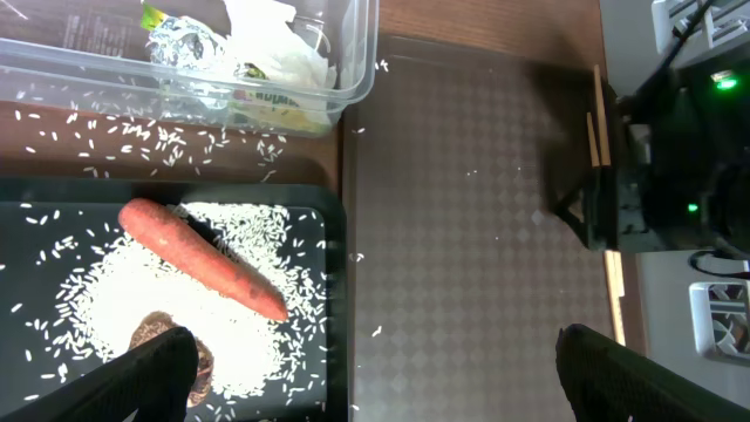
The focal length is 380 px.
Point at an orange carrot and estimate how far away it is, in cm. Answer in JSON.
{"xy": [157, 229], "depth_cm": 25.2}
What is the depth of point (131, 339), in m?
0.246
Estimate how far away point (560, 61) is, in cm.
41.3
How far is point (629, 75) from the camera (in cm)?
40.1
